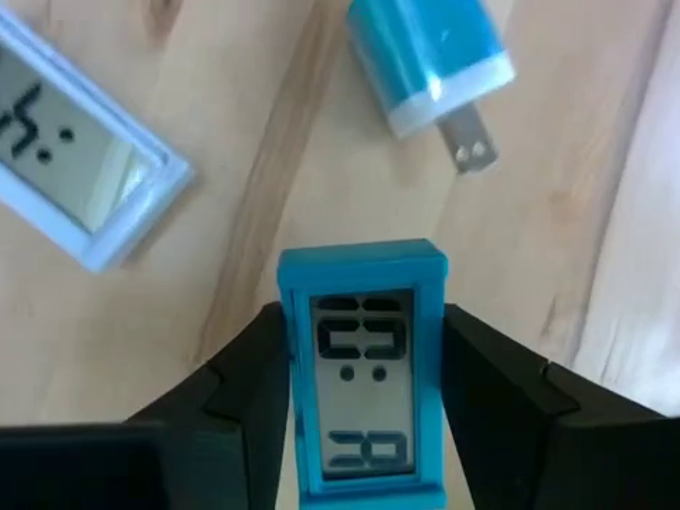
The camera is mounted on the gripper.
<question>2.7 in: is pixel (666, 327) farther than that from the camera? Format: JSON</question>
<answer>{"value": true}</answer>
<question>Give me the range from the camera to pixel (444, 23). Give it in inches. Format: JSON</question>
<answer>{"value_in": 4.1}</answer>
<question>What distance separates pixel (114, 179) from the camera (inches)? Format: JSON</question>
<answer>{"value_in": 4.3}</answer>
